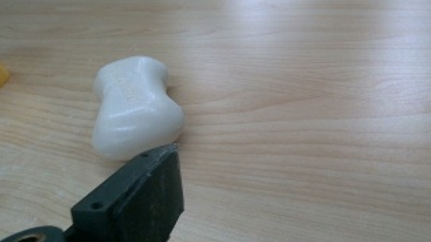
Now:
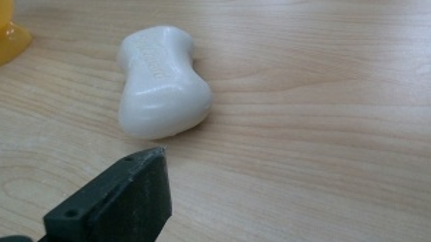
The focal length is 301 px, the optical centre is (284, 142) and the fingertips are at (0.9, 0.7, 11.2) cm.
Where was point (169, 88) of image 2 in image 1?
[142, 110]
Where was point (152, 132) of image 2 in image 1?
[125, 153]
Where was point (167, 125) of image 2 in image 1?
[139, 145]
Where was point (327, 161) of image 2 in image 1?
[293, 171]
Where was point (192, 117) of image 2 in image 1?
[164, 136]
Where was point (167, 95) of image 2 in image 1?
[140, 116]
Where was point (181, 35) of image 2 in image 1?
[155, 64]
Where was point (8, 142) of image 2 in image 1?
out of view
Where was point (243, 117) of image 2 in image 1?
[214, 136]
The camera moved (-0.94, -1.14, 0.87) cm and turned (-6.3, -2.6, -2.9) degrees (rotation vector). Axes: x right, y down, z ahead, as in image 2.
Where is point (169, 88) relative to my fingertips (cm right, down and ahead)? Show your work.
In image 1: (142, 110)
Lens distortion: small
Without the rotation = (142, 110) rotated by (6.3, 2.6, 2.9) degrees = (158, 70)
Disparity in y = 70 − 88 = -18 px
Pixels from centre = 70 − 142 = -72 px
Depth = (focal length × move down − pixels from centre × move ahead) ÷ disparity = (301 × (-1.14) − (-72) × 0.87) ÷ (-18) = (-343.14 − (-62.64)) ÷ (-18) = -280.5 ÷ (-18) = 15.6 cm
Right of the camera = (x − centre x) × depth ÷ focal length = (169 − 284) × 15.6 ÷ 301 = -6.0 cm
Down from the camera = (y − centre y) × depth ÷ focal length = (88 − 142) × 15.6 ÷ 301 = -2.8 cm
Offset = (right, down, depth) − fingertips = (-6.0, -2.8, 15.6) − (0.9, 0.7, 11.2) = (-6.9, -3.5, 4.4) cm
Between the fingers? no
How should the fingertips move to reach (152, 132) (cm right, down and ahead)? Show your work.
In image 1: (125, 153)
Lens distortion: small
Without the rotation = (125, 153) rotated by (6.3, 2.6, 2.9) degrees = (142, 112)
Disparity in y = 112 − 132 = -20 px
Pixels from centre = 112 − 142 = -30 px
Depth = (focal length × move down − pixels from centre × move ahead) ÷ disparity = (301 × (-1.14) − (-30) × 0.87) ÷ (-20) = (-343.14 − (-26.1)) ÷ (-20) = -317.04 ÷ (-20) = 15.9 cm
Right of the camera = (x − centre x) × depth ÷ focal length = (152 − 284) × 15.9 ÷ 301 = -7.0 cm
Down from the camera = (y − centre y) × depth ÷ focal length = (132 − 142) × 15.9 ÷ 301 = -0.5 cm
Offset = (right, down, depth) − fingertips = (-7.0, -0.5, 15.9) − (0.9, 0.7, 11.2) = (-7.9, -1.2, 4.7) cm
Between the fingers? no
